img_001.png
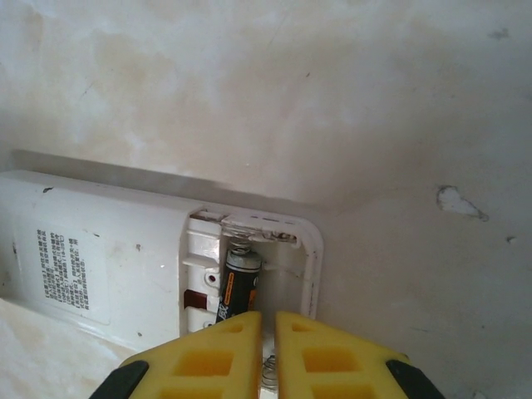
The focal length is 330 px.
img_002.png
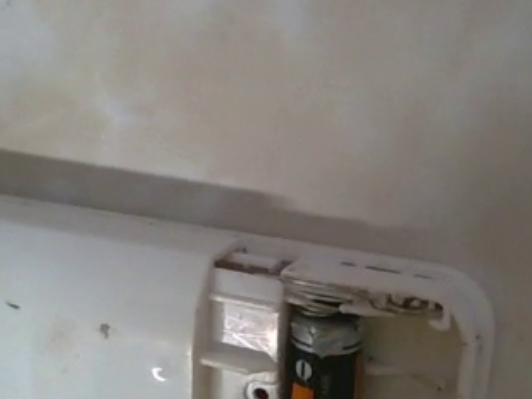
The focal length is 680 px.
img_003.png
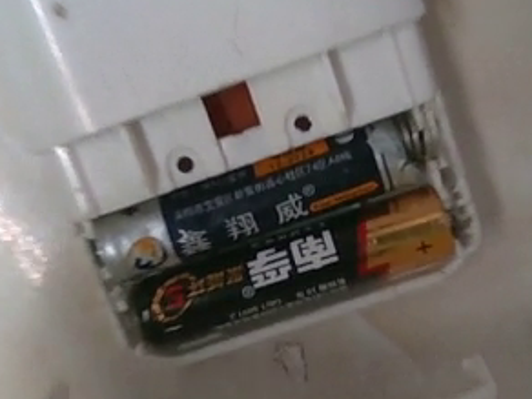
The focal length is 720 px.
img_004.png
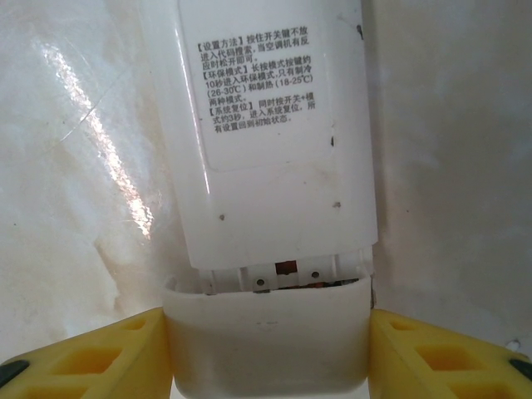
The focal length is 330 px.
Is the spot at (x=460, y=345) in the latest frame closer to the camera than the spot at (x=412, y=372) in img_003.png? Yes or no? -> Yes
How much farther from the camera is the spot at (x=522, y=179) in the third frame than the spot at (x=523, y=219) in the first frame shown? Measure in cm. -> 3.2
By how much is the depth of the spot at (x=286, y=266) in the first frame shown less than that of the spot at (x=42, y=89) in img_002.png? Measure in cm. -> 2.6
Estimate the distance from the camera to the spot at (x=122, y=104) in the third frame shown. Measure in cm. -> 8.6
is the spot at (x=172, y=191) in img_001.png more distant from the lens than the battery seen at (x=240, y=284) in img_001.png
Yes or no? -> Yes
